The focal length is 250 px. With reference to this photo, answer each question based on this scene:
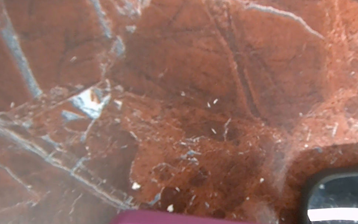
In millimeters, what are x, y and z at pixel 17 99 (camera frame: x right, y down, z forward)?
(-54, -4, 99)

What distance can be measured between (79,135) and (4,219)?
4.2cm

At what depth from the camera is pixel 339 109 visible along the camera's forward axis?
87mm

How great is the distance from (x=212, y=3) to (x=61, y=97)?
0.201 feet

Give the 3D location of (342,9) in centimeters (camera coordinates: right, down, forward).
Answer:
(5.9, -3.5, 8.4)

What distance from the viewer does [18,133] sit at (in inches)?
3.95

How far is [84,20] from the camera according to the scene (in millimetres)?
93

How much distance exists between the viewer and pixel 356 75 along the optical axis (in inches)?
3.36

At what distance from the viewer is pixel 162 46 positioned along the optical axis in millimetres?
92

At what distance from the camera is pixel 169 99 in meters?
0.093

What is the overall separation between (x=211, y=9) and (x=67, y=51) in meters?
0.051

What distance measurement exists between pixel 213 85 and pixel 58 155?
0.200 ft

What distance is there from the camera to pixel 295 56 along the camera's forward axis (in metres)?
0.087

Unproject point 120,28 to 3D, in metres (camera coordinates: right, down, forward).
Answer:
(-0.019, -0.026, 0.092)

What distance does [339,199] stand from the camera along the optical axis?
0.083m

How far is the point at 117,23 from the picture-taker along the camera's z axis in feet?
0.303

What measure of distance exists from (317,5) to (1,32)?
0.355 feet
